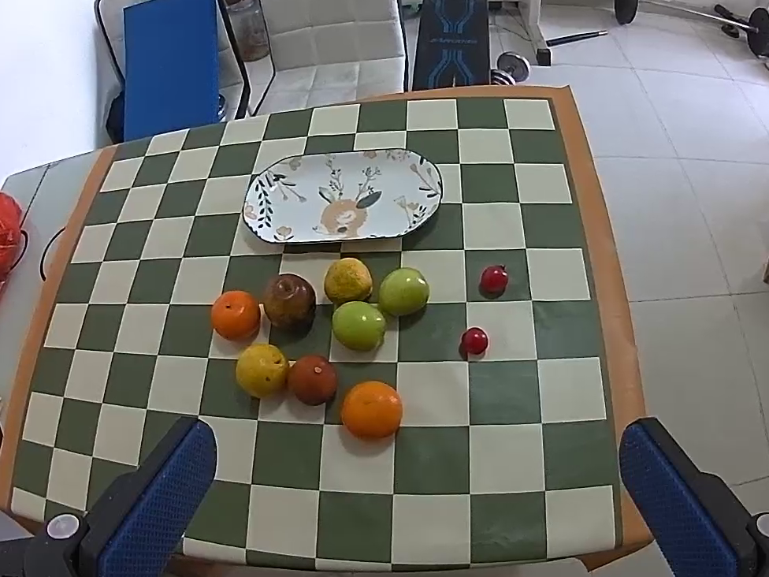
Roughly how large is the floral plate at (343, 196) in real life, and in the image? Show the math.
Real span ≈ 27.9 cm
Edges: (243, 203), (442, 189)
Span in pixels = sqrt((442 - 243)^2 + (203 - 189)^2) = 199 px
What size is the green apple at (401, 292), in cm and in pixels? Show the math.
Real span ≈ 5.8 cm
Edges: (378, 292), (429, 292)
Span in pixels = 429 - 378 = 51 px
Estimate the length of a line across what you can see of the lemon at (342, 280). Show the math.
Real span ≈ 5.5 cm
Edges: (324, 284), (370, 275)
Span in pixels = sqrt((370 - 324)^2 + (284 - 275)^2) = 47 px
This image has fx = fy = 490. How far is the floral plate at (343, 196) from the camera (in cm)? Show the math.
Depth = focal length * real span / span in pixels = 490 * 27.9 / 199 = 68.7 cm
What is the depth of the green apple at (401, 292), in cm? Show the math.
Depth = focal length * real span / span in pixels = 490 * 5.8 / 51 = 55.7 cm
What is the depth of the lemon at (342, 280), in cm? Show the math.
Depth = focal length * real span / span in pixels = 490 * 5.5 / 47 = 57.3 cm
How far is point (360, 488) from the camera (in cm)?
47.8
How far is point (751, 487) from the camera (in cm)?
103.0
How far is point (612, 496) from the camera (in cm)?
45.2
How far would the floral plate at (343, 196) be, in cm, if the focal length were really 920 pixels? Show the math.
Depth = focal length * real span / span in pixels = 920 * 27.9 / 199 = 129.0 cm
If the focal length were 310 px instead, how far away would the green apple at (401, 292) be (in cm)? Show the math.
Depth = focal length * real span / span in pixels = 310 * 5.8 / 51 = 35.3 cm
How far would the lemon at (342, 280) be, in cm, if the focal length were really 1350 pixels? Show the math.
Depth = focal length * real span / span in pixels = 1350 * 5.5 / 47 = 158.0 cm
